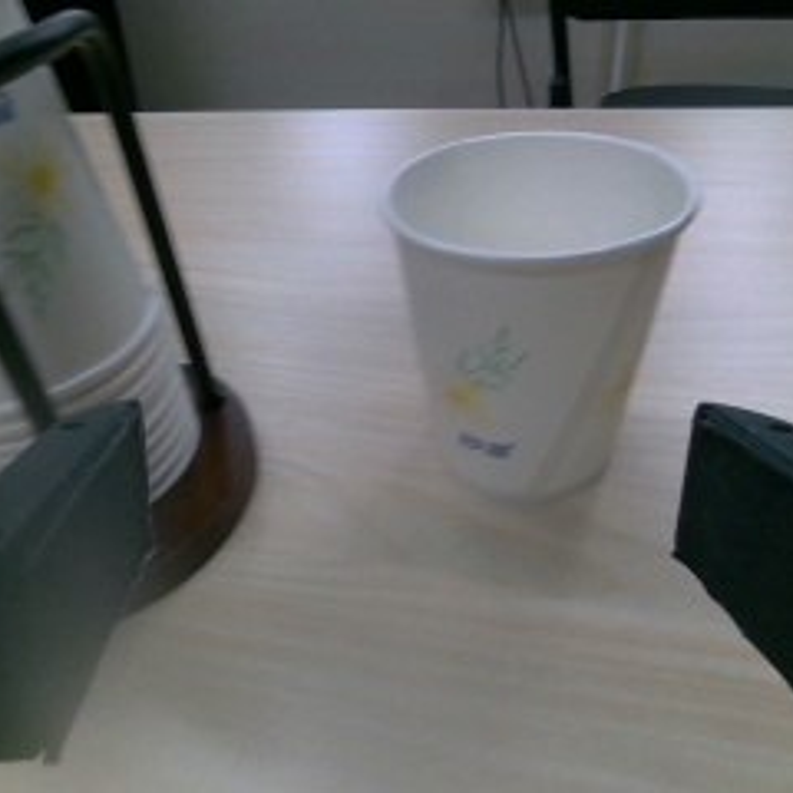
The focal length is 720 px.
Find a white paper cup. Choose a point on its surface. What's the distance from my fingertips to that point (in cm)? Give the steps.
Where the fingertips would meet: at (405, 437), depth: about 11.2 cm
White paper cup: at (536, 219), depth: about 20.4 cm
Forward = object depth - fingertip depth = 20.4 - 11.2 = 9.2 cm
Right of the fingertips: about 4.5 cm
Down from the fingertips: about -5.6 cm
Total distance = sqrt(forward^2 + right^2 + down^2) = sqrt(9.2^2 + 4.5^2 + (-5.6)^2) = 11.7 cm
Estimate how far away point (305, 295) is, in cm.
30.1
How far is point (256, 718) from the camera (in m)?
0.16
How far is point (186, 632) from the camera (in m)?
0.18
